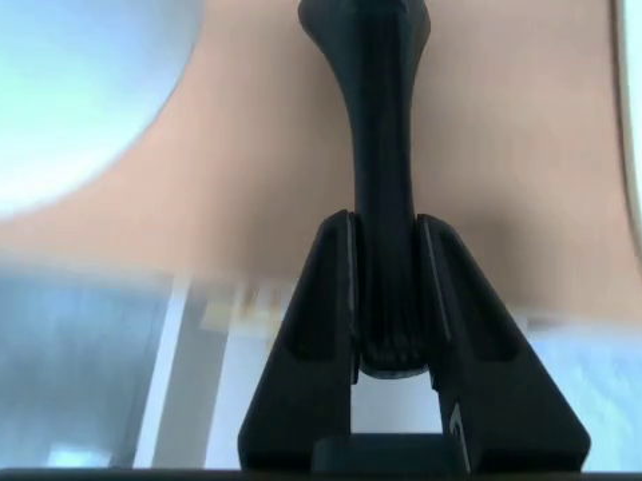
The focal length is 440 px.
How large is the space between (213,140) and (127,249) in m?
0.057

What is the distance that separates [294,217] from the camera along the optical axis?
0.180 meters

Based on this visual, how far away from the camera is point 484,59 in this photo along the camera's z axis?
0.628ft

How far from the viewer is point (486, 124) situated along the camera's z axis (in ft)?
0.596

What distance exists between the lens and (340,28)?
142 millimetres

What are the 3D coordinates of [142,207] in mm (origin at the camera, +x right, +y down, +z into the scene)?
(-73, -14, 187)

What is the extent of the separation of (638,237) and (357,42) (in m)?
0.127

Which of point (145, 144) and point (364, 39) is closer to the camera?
point (364, 39)

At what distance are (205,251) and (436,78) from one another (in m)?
0.125

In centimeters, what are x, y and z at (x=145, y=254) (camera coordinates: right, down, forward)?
(-7.1, 0.6, 18.3)

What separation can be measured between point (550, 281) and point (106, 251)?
0.176 m

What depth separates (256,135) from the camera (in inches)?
7.53

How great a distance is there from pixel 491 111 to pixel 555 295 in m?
0.082

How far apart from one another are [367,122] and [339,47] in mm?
28

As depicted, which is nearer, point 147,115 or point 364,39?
point 364,39

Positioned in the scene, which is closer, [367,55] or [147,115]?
[367,55]

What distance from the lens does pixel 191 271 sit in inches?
7.04

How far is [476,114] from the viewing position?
0.603ft

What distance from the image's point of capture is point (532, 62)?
0.188 metres

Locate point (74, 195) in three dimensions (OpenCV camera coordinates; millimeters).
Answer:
(-103, -19, 191)

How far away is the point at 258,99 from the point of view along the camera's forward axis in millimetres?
195
